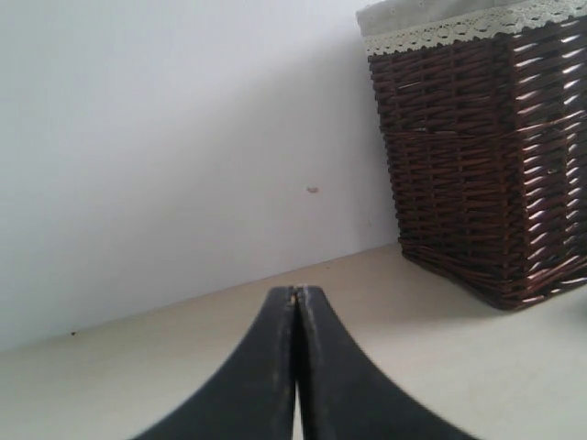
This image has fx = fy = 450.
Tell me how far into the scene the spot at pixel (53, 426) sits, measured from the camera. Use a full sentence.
The distance from the camera to the spot at pixel (53, 426) is 19.0 in.

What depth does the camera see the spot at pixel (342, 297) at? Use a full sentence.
The spot at pixel (342, 297) sits 23.8 in from the camera.

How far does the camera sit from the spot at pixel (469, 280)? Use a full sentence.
In camera coordinates, the spot at pixel (469, 280) has a depth of 21.5 in.

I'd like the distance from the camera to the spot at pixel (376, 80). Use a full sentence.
The depth at the spot at pixel (376, 80) is 22.9 in.

